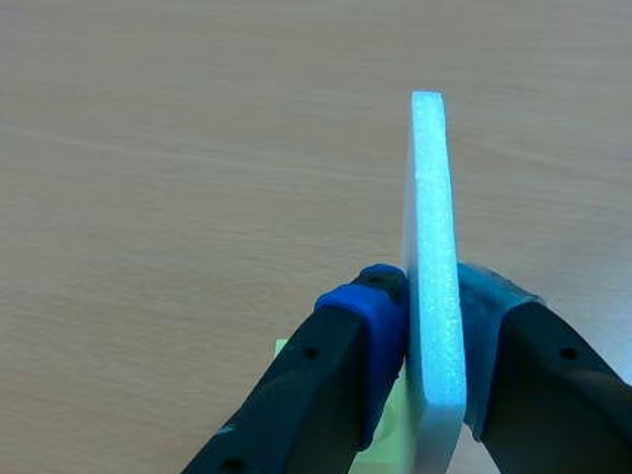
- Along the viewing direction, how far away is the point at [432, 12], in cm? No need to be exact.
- 28 cm
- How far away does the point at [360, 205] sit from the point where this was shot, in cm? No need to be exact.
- 21 cm
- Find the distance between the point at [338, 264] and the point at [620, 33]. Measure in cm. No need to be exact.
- 19 cm
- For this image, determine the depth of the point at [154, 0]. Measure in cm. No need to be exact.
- 29 cm
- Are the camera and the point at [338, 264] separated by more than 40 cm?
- no
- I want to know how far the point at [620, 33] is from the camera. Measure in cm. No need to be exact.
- 27 cm
